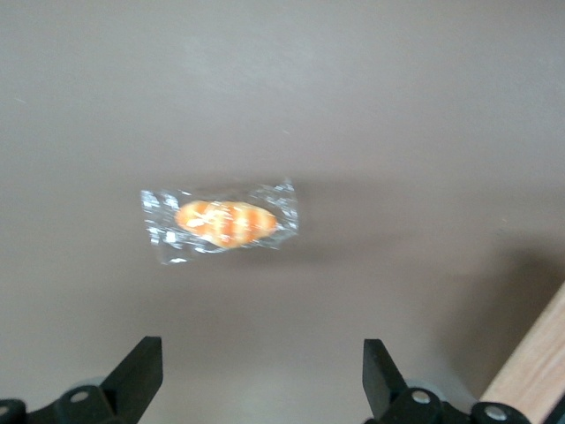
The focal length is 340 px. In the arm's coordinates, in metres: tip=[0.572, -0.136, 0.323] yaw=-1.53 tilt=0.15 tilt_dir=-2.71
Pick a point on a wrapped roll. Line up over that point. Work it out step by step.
Wrapped roll: at (222, 222)
Going straight down, the gripper lands at: (260, 183)
Offset right in the picture: about -0.051 m
Offset up in the picture: about -0.043 m
Picture right, in the arm's axes = (cos(yaw), sin(yaw)) = (cos(-1.53), sin(-1.53)) = (0.041, -0.999)
Picture up, in the arm's axes = (-sin(yaw), cos(yaw)) = (0.999, 0.041)
Move = offset right * picture right + offset up * picture up = -0.051 * (0.041, -0.999) + (-0.043) * (0.999, 0.041) = (-0.045, 0.049) m
Goal = tip + move = (0.572, -0.136) + (-0.045, 0.049) = (0.527, -0.087) m
Distance to move = sqrt((-0.045)^2 + 0.049^2) = 0.067 m
Already lined up (within 0.02 m)? 0.067 >= 0.02, so no
